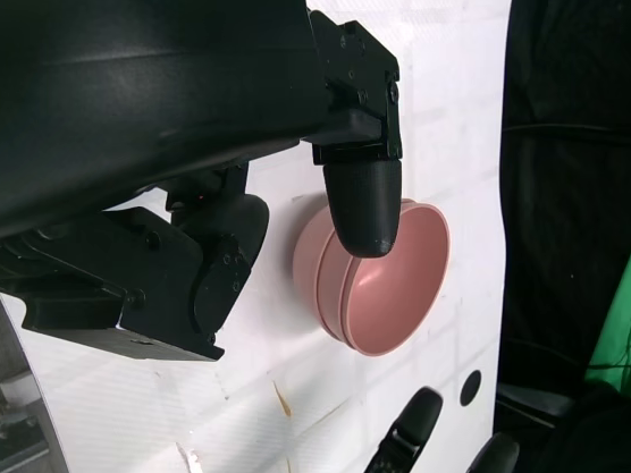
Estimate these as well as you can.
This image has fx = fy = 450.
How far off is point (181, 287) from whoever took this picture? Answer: 9.9 centimeters
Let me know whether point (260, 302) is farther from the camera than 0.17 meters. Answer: Yes
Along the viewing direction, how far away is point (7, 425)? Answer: 73.3 centimeters
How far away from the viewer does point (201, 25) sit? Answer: 7.0 centimeters
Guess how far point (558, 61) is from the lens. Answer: 77.3 centimeters
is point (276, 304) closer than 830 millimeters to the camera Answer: Yes
